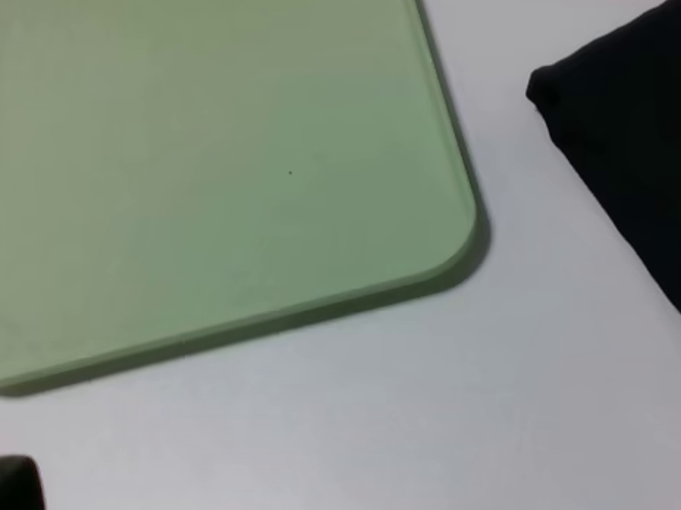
Prompt: Roughly how far is the tray @ (195, 139) from the surface at (601, 76) in the actual scene? (Unit: millimeters)
Response: 211

Prompt: Compare the surface at (382, 74) with the surface at (527, 334): which one is closer to the camera?
Response: surface at (527, 334)

Prompt: Say how far the surface at (204, 76) is from the surface at (540, 311). (Unit: millimeters)
Response: 236

Prompt: At what distance from the camera does the tray @ (195, 139) appear? (Unit: millimeters)
Response: 484

Prompt: Tell me the distance between the surface at (204, 265) and the surface at (382, 74). (Unit: millimeters)
Response: 143

Prompt: In terms of distance to the camera, which is greater: the surface at (601, 76) or the surface at (204, 76)?
Response: surface at (204, 76)

